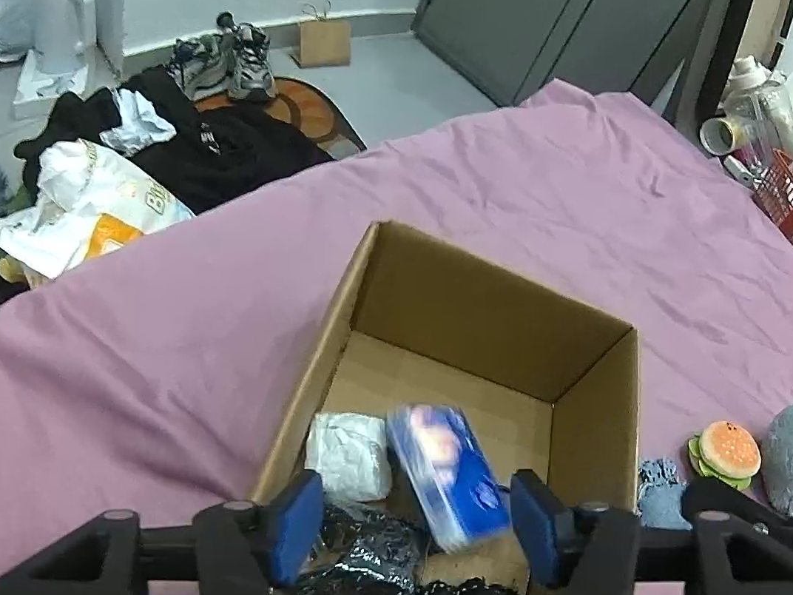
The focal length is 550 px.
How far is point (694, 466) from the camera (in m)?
0.355
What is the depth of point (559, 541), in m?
0.096
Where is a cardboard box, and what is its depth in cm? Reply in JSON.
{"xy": [425, 322], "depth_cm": 31.9}
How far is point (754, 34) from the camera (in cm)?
74.9
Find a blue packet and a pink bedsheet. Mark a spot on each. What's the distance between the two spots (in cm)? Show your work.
Blue packet: at (433, 442), depth ≈ 25.7 cm
Pink bedsheet: at (137, 382), depth ≈ 27.2 cm
Offset in the image plane ≈ 16.1 cm
Depth offset = 27.2 - 25.7 = 1.5 cm
Total distance = √(offset in the image plane² + depth offset²) = √(16.1² + 1.5²) = 16.2 cm
